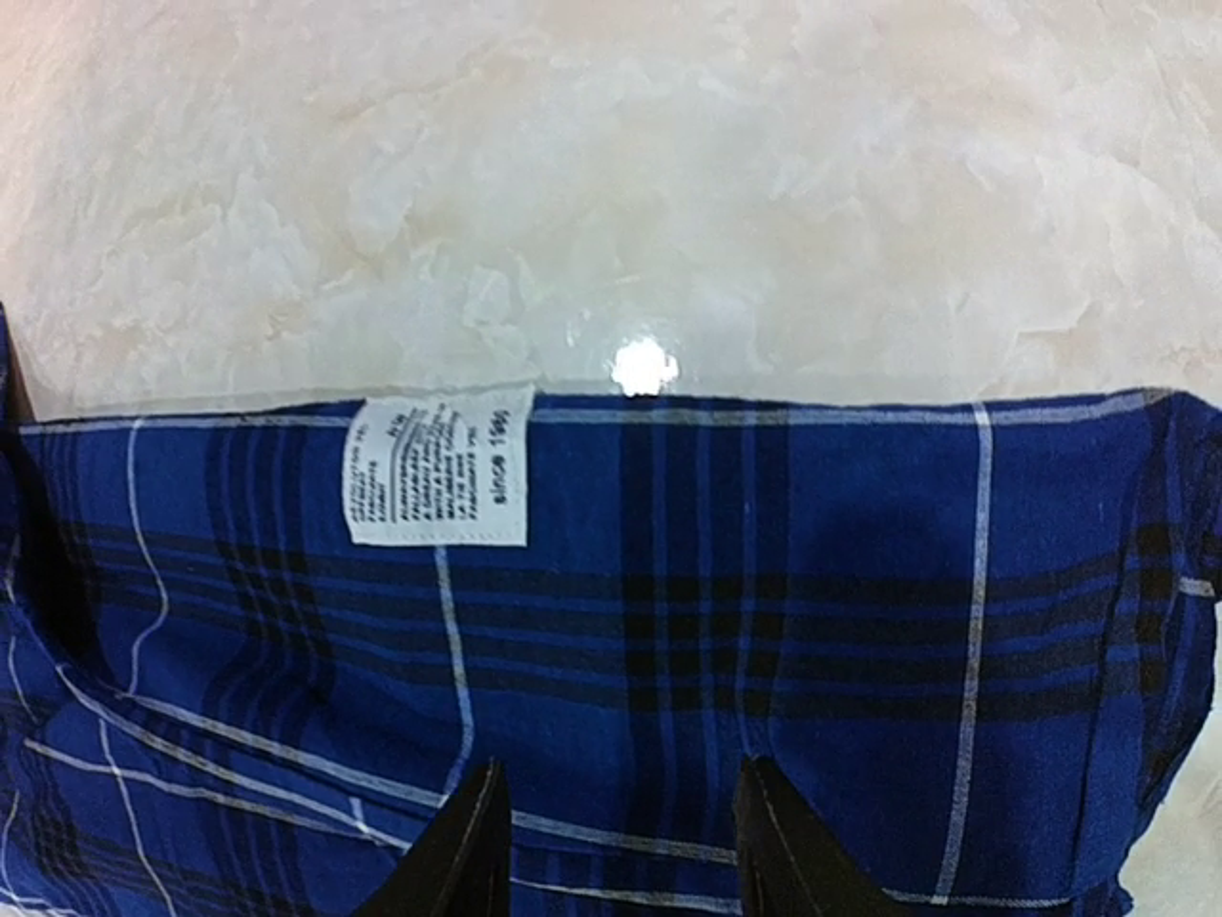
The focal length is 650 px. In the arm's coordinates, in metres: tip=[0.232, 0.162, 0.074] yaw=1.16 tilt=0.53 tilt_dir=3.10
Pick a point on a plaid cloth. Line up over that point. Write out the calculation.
Plaid cloth: pixel (944, 610)
Where the gripper would land: (667, 692)
Offset right in the image ≈ 0.062 m
Offset up in the image ≈ 0.020 m
Image right, in the arm's axes = (cos(yaw), sin(yaw)) = (cos(1.16), sin(1.16)) = (0.399, 0.917)
Image up, in the arm's axes = (-sin(yaw), cos(yaw)) = (-0.917, 0.399)
Move = offset right × image right + offset up × image up = 0.062 × (0.399, 0.917) + 0.020 × (-0.917, 0.399) = (0.006, 0.065) m
New position = tip + move = (0.232, 0.162) + (0.006, 0.065) = (0.238, 0.227) m
Length of the move = √(0.006² + 0.065²) = 0.065 m
Lined up before the move (within 0.02 m)? 0.065 ≥ 0.02, so no
